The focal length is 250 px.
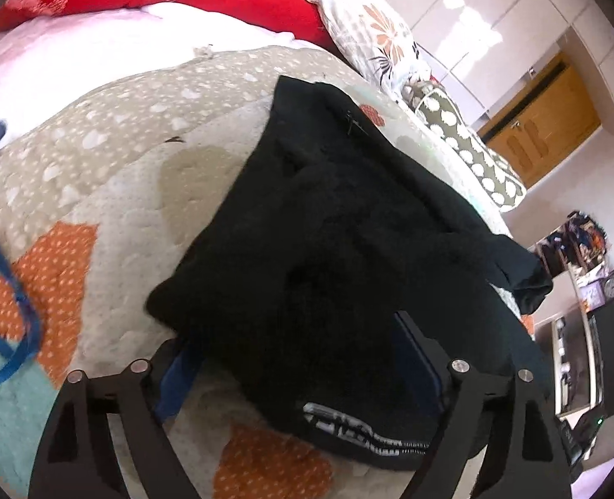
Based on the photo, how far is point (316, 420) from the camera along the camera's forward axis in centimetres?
9.1

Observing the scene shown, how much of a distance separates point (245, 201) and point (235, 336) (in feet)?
0.254

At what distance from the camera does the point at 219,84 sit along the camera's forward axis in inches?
7.93

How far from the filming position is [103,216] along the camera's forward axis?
10.1 cm

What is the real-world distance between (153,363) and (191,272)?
0.134ft

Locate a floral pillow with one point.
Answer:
(376, 27)

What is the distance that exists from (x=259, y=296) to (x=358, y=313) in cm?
5.7

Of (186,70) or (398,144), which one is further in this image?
(398,144)

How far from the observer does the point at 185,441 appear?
75mm

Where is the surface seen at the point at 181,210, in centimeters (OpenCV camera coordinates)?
(-6.9, -2.1, 12.7)

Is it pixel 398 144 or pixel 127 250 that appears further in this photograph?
pixel 398 144

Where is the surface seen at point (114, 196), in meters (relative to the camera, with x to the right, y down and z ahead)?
(-0.105, -0.028, 0.108)

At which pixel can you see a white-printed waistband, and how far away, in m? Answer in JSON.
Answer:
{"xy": [367, 433], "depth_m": 0.092}

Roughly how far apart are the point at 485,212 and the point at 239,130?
512mm

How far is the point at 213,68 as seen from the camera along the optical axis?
0.689 ft

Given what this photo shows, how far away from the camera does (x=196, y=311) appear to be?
0.293 feet

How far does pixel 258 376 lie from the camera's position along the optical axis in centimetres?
9.7

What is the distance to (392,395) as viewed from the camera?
11.3cm

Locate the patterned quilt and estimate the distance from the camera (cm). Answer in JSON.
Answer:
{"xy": [106, 172], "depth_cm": 11.0}

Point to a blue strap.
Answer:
(31,325)

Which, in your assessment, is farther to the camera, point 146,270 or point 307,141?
point 307,141
